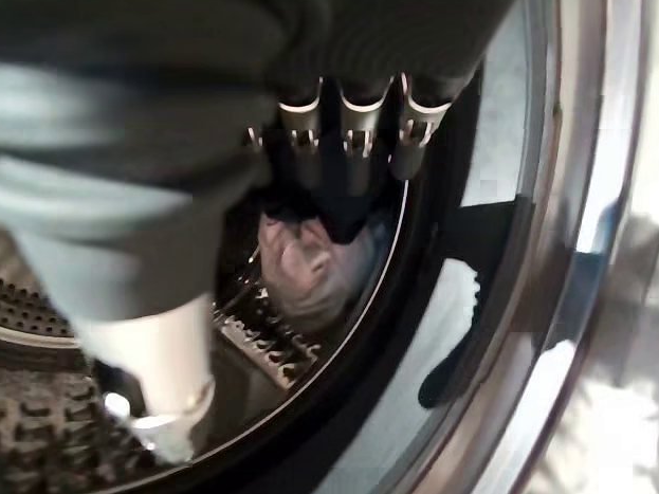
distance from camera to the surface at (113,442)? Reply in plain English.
The estimated depth of the surface at (113,442) from the camera is 183 mm.

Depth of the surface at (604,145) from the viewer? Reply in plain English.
The picture puts the surface at (604,145) at a depth of 127 mm.

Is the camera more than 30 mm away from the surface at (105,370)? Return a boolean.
True

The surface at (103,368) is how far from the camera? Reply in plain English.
Along the camera's viewing axis, the surface at (103,368) is 75 mm out.

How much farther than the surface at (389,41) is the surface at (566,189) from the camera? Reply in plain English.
The camera's distance to the surface at (566,189) is greater than its distance to the surface at (389,41) by 70 mm.

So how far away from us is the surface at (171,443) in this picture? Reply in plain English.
The z-distance from the camera to the surface at (171,443) is 91 mm.

